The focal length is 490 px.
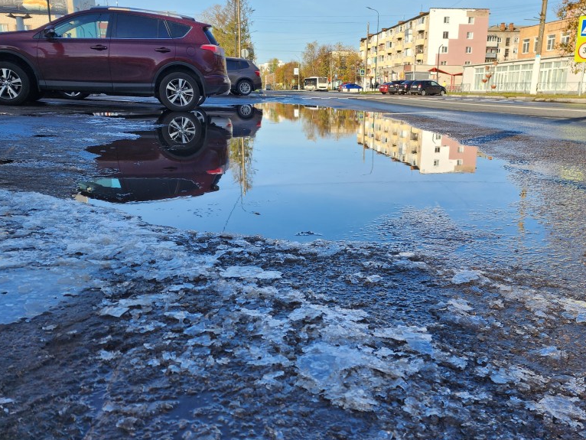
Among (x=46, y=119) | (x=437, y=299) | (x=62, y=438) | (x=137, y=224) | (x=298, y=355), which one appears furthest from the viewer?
(x=46, y=119)

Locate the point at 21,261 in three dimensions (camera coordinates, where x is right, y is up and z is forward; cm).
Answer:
(-123, -19, 225)

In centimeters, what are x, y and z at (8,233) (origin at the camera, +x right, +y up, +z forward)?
(-151, -7, 263)

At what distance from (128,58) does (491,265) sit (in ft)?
27.4

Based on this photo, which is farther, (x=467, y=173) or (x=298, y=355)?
(x=467, y=173)

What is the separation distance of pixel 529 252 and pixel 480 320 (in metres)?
1.00

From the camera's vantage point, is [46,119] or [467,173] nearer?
[467,173]

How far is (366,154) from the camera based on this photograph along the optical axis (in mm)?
6104

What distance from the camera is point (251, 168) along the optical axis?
499cm

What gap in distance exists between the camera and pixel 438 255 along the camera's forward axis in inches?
100

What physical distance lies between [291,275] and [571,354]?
1.13m

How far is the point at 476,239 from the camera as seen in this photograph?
284 centimetres

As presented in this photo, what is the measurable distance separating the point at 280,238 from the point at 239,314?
3.17 ft

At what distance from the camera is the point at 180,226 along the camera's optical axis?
295 cm

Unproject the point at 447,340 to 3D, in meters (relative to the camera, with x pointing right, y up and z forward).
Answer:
(0.54, -0.42, 1.70)

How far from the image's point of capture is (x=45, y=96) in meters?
9.83

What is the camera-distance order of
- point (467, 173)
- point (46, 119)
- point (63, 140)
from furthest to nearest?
1. point (46, 119)
2. point (63, 140)
3. point (467, 173)

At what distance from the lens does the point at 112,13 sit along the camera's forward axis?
29.1 ft

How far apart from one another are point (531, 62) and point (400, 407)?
56177 millimetres

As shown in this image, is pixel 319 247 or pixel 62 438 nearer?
pixel 62 438

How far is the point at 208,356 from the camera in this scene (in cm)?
158

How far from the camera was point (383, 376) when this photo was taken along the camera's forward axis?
4.86ft

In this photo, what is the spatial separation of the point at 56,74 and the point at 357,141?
571cm
